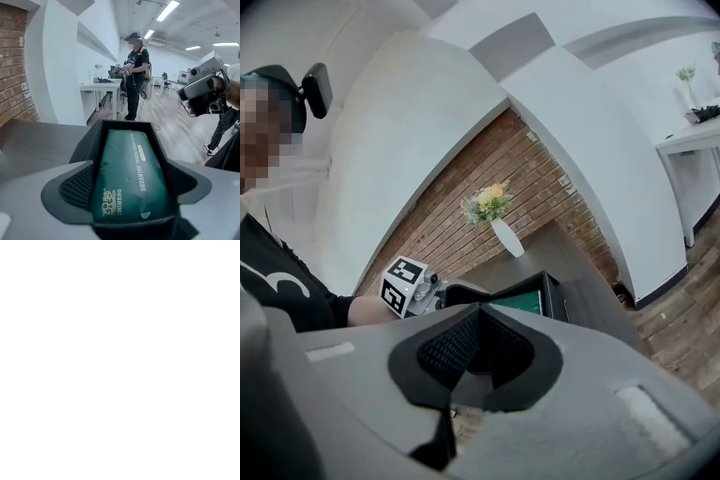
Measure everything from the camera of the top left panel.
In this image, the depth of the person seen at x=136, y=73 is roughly 132.4 cm.
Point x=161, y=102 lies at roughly 298.7 cm from the camera.
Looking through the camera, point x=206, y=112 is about 15.8 cm away.
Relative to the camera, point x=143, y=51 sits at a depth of 112.0 cm.
